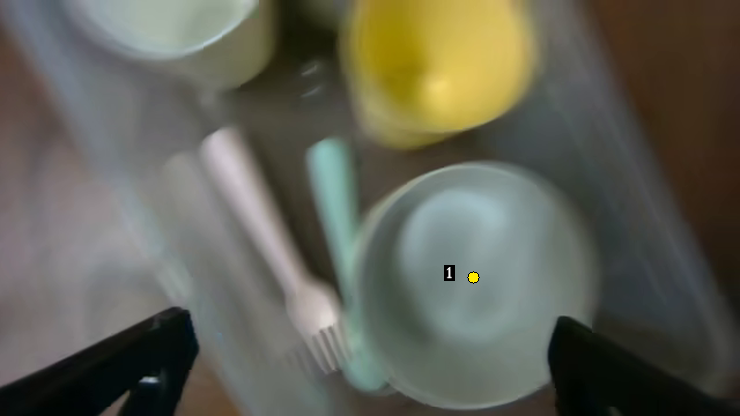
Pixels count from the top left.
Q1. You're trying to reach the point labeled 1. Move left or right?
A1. Right

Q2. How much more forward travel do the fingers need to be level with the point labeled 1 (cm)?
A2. Approximately 9.9 centimetres

